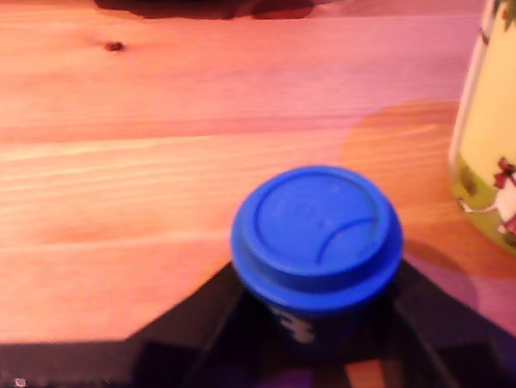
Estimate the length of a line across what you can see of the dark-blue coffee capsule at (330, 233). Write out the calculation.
Real size ≈ 3.1 cm
Opposite edges: (263, 301), (376, 188)
Size in the image = √((376 - 263)² + (301 - 188)²) = 160 px
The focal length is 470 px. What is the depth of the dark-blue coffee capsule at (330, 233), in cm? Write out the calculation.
Distance from the camera = focal length × real size / size in the image = 470 × 3.1 / 160 = 9.1 cm
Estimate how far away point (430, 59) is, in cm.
22.3
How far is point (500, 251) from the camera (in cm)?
14.1
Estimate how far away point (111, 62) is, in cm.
21.5
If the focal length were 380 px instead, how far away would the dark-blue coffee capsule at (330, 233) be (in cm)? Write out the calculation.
Distance from the camera = focal length × real size / size in the image = 380 × 3.1 / 160 = 7.4 cm
